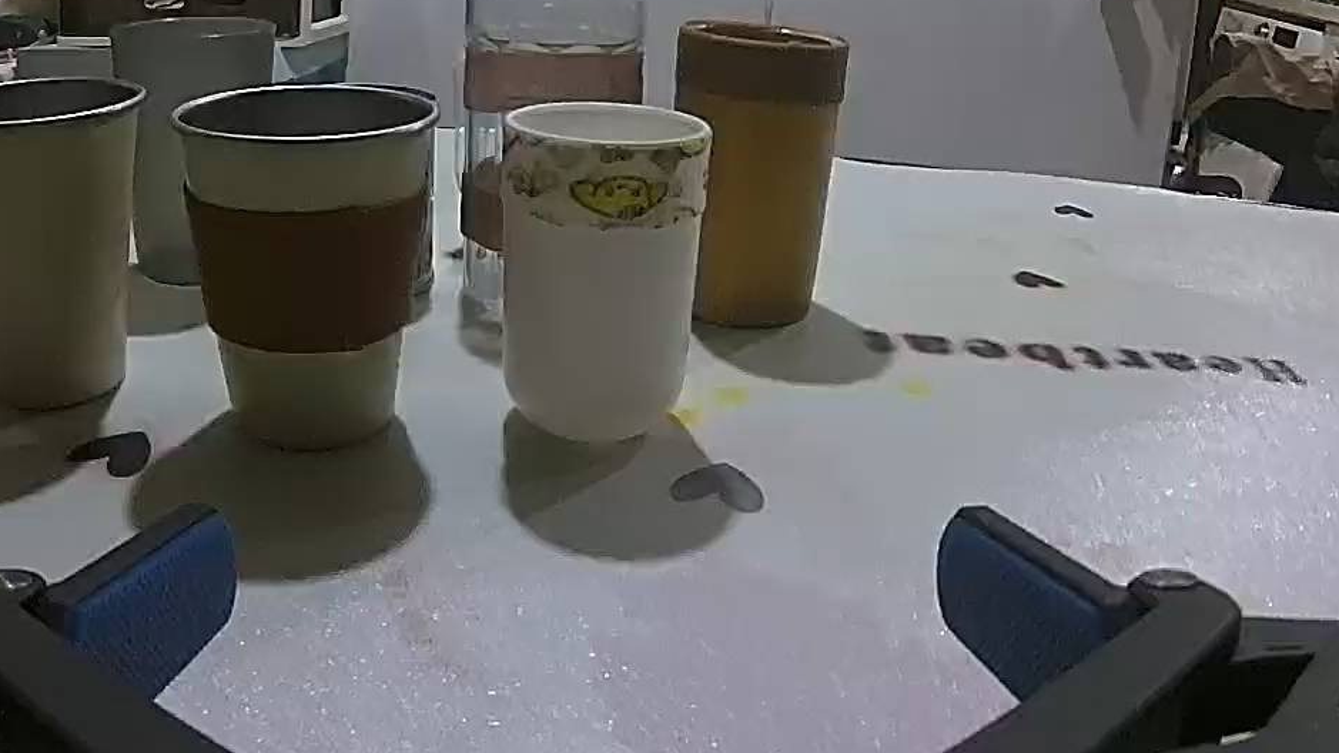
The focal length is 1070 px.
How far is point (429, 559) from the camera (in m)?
0.28
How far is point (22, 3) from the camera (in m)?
1.25
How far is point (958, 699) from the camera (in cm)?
23.2
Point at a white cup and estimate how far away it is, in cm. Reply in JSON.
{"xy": [601, 181], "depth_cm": 31.2}
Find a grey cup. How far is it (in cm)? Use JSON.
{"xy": [180, 59], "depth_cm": 43.3}
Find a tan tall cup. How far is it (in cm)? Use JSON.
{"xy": [767, 84], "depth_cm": 42.0}
